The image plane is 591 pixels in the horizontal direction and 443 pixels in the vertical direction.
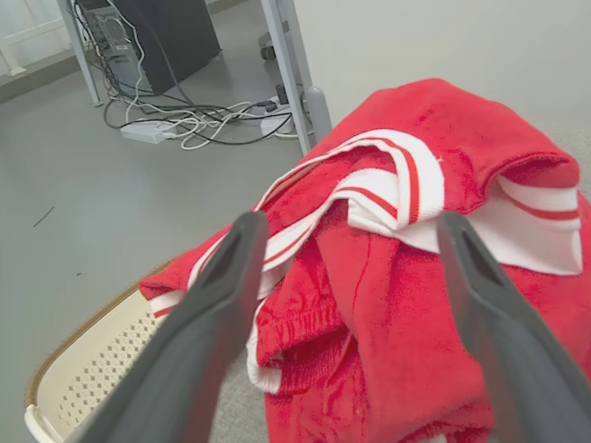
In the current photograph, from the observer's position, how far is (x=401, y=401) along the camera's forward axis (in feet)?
0.445

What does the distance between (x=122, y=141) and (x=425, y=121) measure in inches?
65.25

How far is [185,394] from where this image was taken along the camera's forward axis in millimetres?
72

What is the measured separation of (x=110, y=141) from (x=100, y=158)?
123mm

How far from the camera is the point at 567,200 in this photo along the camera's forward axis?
0.442 ft

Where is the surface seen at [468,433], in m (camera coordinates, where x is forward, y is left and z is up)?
(0.157, -0.063, -0.078)

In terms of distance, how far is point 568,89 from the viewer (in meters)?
0.582

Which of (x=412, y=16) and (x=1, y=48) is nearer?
(x=412, y=16)

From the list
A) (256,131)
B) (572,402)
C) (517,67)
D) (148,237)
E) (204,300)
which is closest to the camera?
(572,402)

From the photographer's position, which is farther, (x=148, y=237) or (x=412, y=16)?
(x=148, y=237)

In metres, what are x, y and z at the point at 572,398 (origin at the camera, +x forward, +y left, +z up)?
(0.059, -0.039, -0.026)

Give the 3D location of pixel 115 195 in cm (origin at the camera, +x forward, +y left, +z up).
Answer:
(137.8, 51.6, 7.7)

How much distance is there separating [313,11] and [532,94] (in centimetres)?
42.4

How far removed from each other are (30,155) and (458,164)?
6.503ft

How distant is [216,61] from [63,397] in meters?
1.829

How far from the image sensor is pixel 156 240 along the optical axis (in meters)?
1.141

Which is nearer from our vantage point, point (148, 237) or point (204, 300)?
point (204, 300)

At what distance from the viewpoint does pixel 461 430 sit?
155mm

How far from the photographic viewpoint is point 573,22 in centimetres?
52.5

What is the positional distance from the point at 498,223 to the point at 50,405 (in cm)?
58.0

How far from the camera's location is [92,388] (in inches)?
22.03

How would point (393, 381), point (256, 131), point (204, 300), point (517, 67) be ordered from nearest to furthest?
point (204, 300)
point (393, 381)
point (517, 67)
point (256, 131)

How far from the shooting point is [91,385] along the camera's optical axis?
1.857ft
